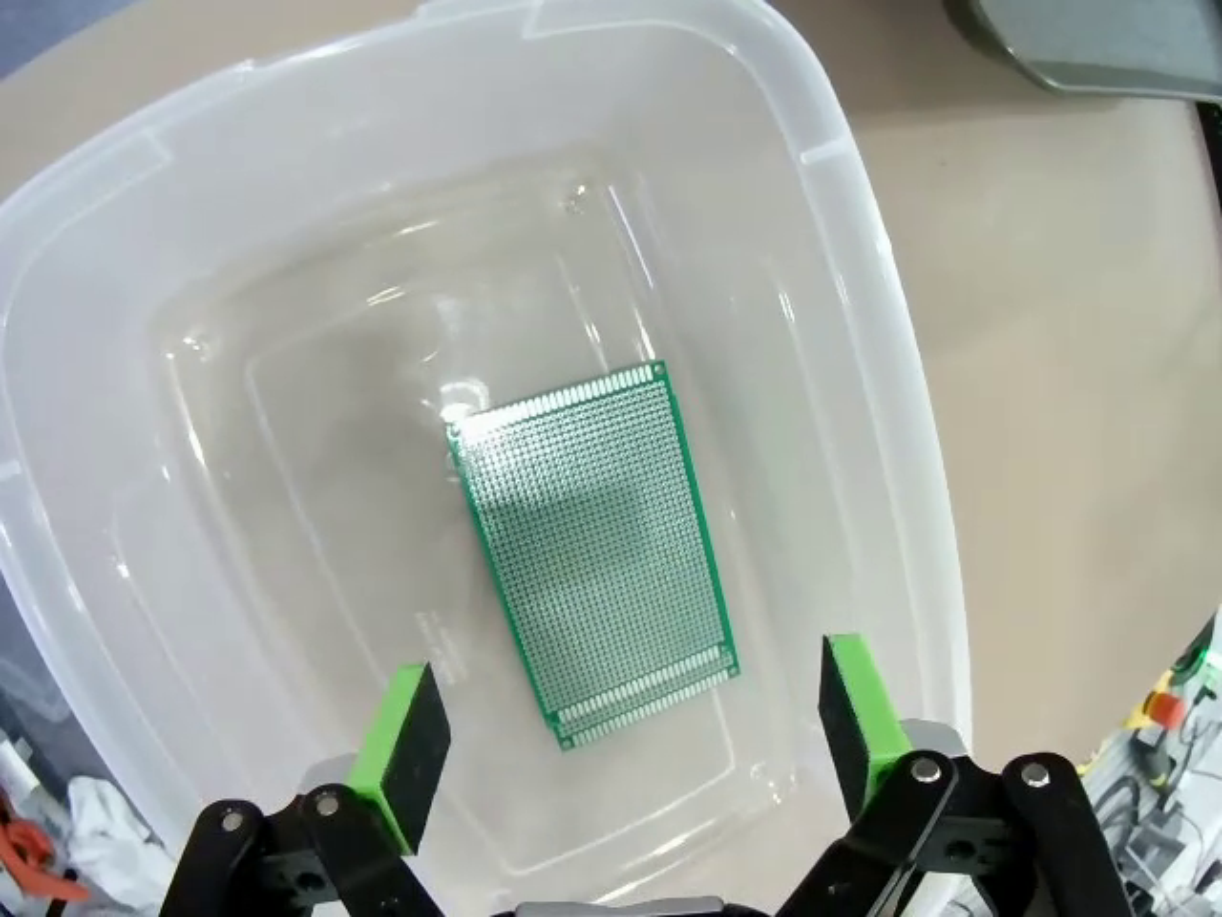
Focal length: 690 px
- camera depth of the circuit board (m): 0.252
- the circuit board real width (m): 0.083
